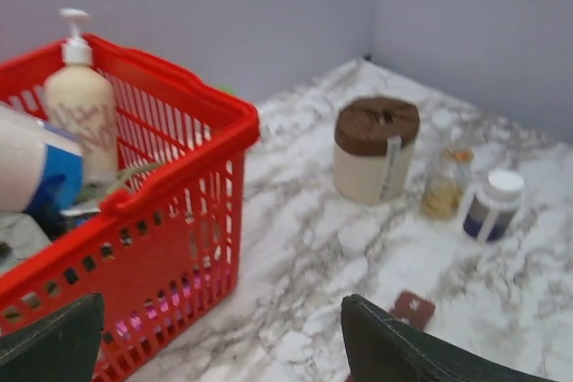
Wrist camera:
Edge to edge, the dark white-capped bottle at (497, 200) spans 51 mm.
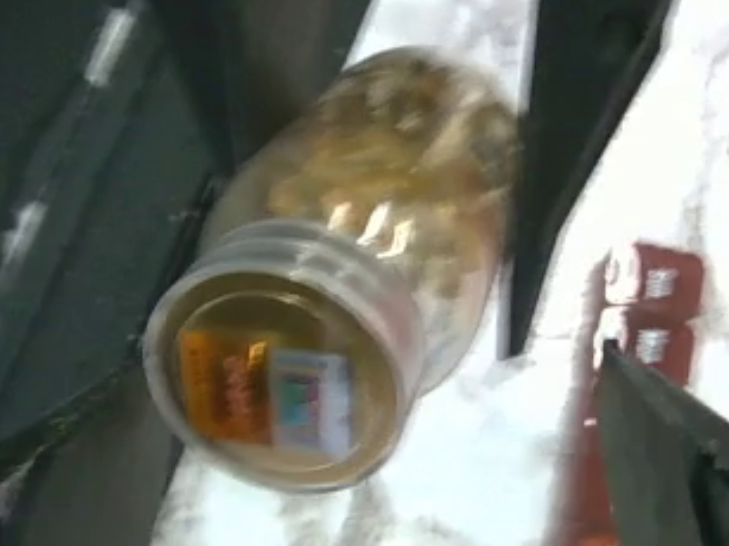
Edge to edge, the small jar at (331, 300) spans 48 mm.
